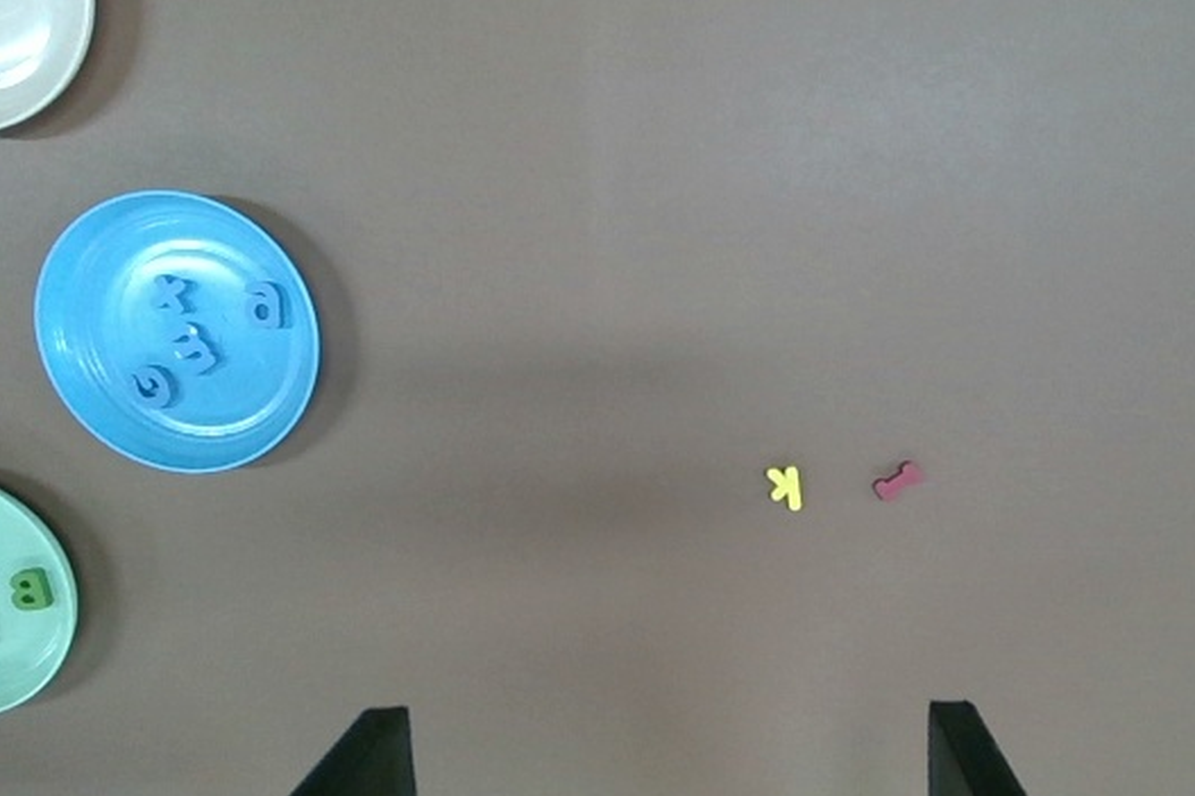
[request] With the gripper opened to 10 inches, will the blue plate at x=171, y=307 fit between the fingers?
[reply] yep
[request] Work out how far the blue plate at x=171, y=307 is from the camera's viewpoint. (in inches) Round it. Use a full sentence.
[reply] The photo places the blue plate at x=171, y=307 at a depth of 24 inches.
